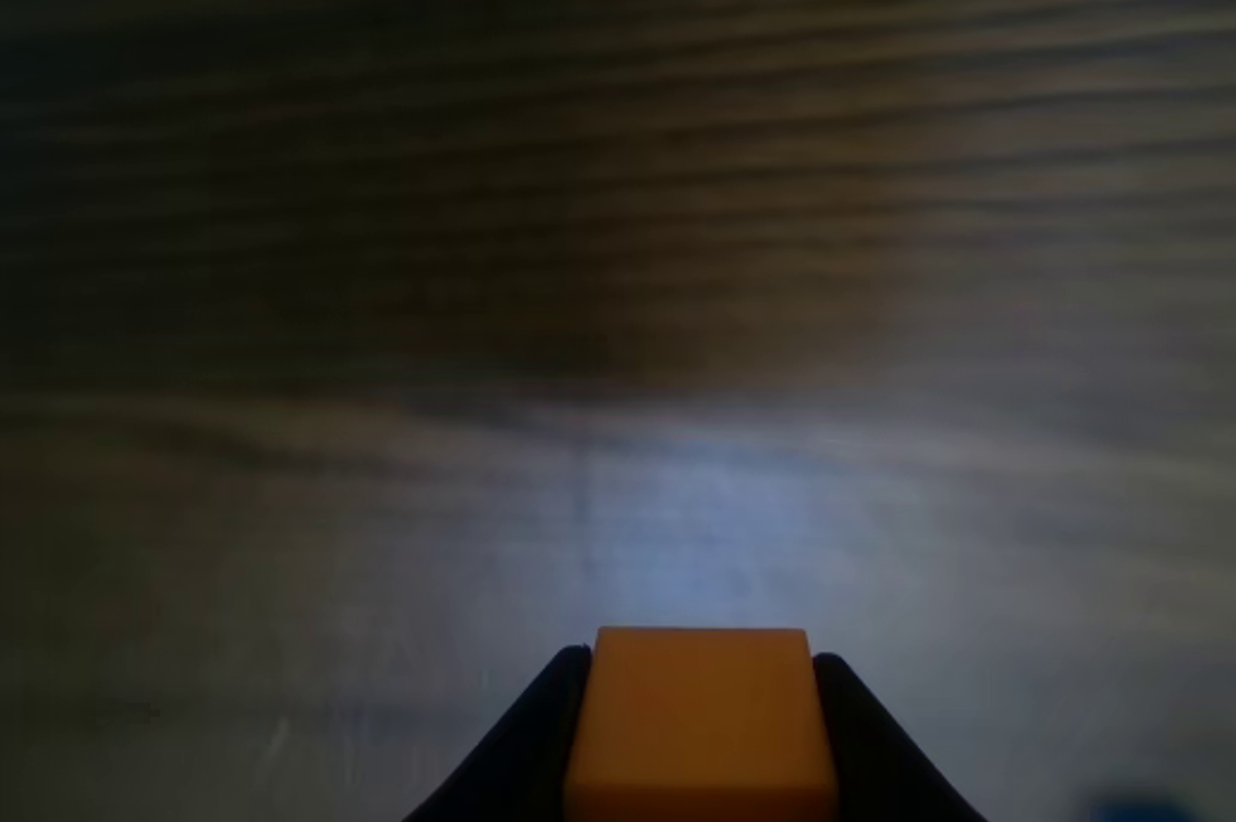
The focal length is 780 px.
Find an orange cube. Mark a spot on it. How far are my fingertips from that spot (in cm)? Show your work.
Where the fingertips would meet: pixel (692, 699), depth ≈ 9.6 cm
Orange cube: pixel (699, 756), depth ≈ 7.6 cm
Forward = object depth - fingertip depth = 7.6 - 9.6 = -2.0 cm
Right of the fingertips ≈ 0.1 cm
Down from the fingertips ≈ -0.2 cm
Straight-line distance = √(forward² + right² + down²) = √((-2.0)² + 0.1² + (-0.2)²) = 2.0 cm
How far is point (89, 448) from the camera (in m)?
0.17
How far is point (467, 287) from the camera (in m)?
0.16
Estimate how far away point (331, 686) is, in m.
0.18
